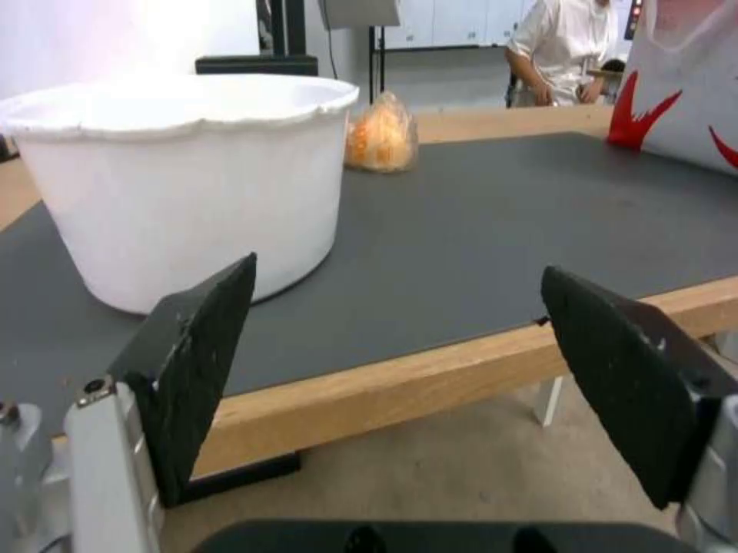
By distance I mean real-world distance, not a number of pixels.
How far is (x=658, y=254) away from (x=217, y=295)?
0.335m

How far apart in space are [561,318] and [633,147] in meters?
0.583

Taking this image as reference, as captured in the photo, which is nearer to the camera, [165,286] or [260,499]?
[165,286]

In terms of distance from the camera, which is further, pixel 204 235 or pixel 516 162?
pixel 516 162

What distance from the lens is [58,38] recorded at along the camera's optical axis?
0.644m

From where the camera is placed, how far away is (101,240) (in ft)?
0.667

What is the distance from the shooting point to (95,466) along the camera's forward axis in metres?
0.061

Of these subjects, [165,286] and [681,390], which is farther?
[165,286]

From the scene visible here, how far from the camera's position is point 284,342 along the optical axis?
0.707 ft

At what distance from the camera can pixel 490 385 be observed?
21.5 cm

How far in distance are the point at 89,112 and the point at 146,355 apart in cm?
29.0

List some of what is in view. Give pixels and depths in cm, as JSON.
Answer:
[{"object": "bowl", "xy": [176, 177], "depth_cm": 18.5}]

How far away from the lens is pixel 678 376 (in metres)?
0.074

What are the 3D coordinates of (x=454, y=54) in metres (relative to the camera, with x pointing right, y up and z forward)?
(0.724, 1.380, 3.110)

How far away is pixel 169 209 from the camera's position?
0.192 m

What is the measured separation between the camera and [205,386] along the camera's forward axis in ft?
0.309

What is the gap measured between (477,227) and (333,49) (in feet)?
9.197

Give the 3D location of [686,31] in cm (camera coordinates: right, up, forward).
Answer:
(37.2, 21.3, 43.4)
